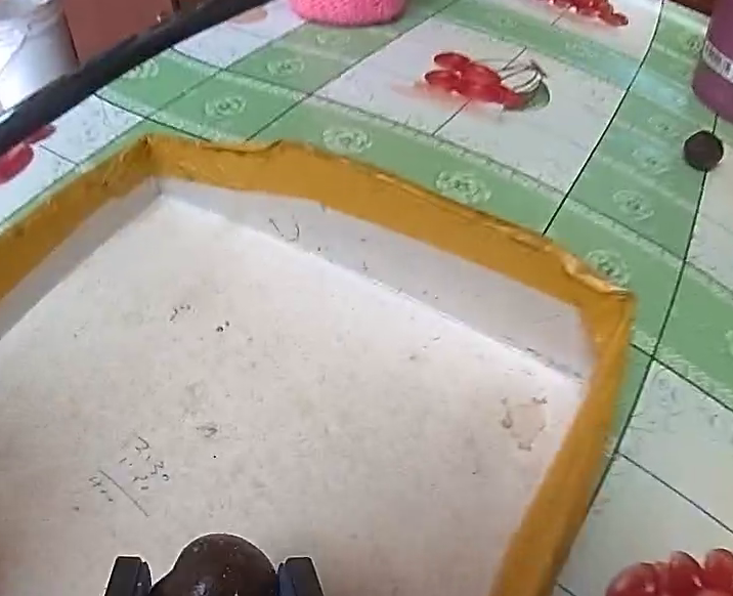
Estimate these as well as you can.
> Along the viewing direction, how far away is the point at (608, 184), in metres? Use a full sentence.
The distance between the lens and the point at (608, 184) is 0.275 metres.
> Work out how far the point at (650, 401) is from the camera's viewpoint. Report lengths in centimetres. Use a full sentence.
The camera is separated from the point at (650, 401) by 19.6 centimetres.
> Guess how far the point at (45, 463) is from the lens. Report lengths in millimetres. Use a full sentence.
From the lens, the point at (45, 463) is about 163 millimetres away.
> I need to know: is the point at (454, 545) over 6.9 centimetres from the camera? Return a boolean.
True
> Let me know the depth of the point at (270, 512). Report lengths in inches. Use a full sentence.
The range from the camera to the point at (270, 512) is 6.3 inches.
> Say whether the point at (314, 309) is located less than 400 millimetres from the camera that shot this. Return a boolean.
True
